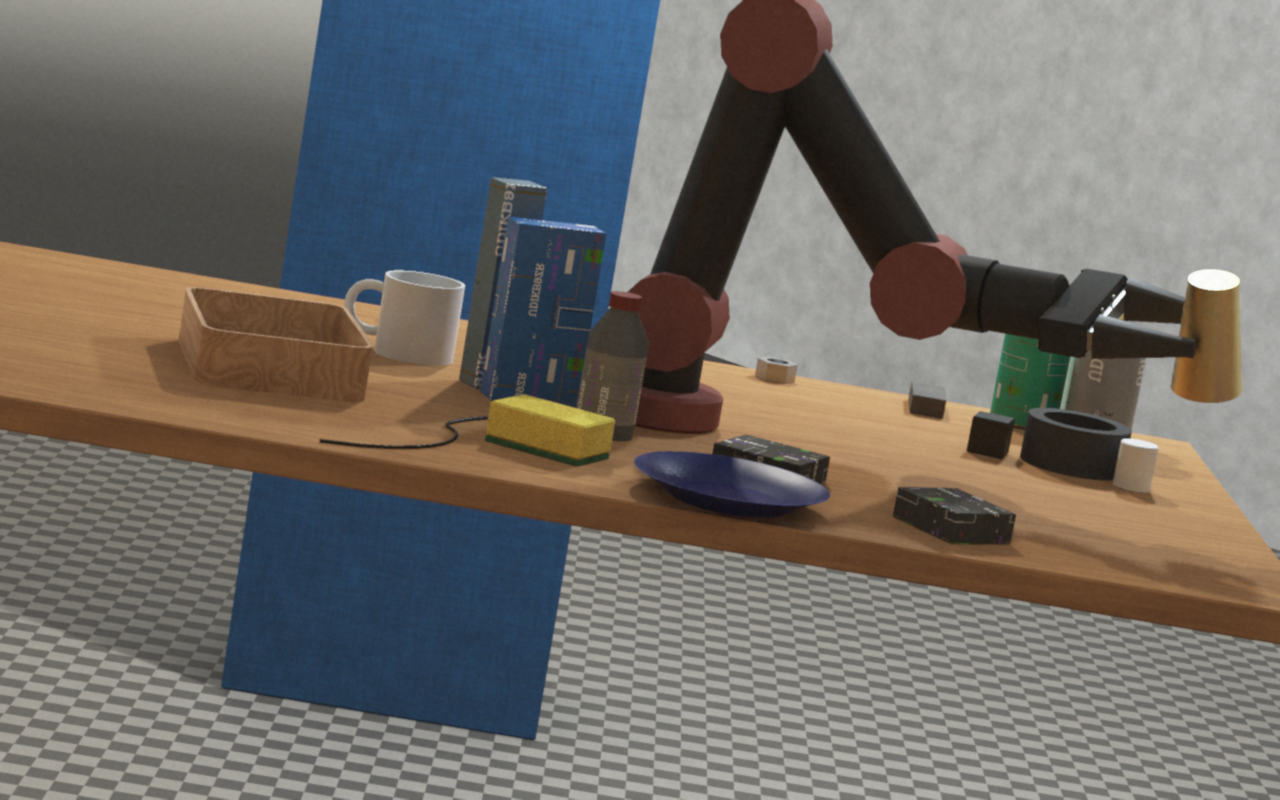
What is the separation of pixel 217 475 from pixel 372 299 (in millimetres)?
1484

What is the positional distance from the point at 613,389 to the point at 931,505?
13.37 inches

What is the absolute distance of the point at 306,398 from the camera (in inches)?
113.39

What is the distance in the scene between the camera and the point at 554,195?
4422 millimetres

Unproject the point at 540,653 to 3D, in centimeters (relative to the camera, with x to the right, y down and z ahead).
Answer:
(-14.6, 37.2, 455.2)

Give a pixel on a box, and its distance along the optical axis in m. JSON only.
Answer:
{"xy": [542, 310], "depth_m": 3.007}

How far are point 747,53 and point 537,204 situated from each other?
0.866 ft

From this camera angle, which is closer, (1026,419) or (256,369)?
(256,369)

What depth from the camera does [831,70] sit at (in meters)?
2.97

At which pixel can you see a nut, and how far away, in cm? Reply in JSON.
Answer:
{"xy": [776, 370], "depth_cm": 336.3}

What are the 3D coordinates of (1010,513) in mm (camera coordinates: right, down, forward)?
(331, 101, 2766)

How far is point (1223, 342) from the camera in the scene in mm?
2916

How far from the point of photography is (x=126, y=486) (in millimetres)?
5653

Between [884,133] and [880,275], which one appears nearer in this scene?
[880,275]

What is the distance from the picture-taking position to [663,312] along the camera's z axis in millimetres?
2992

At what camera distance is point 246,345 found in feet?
9.39

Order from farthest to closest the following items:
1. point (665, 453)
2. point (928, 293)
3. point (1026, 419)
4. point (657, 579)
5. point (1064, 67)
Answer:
point (1064, 67), point (657, 579), point (1026, 419), point (928, 293), point (665, 453)

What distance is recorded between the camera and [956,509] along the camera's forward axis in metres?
2.75

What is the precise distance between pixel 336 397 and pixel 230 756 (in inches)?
59.08
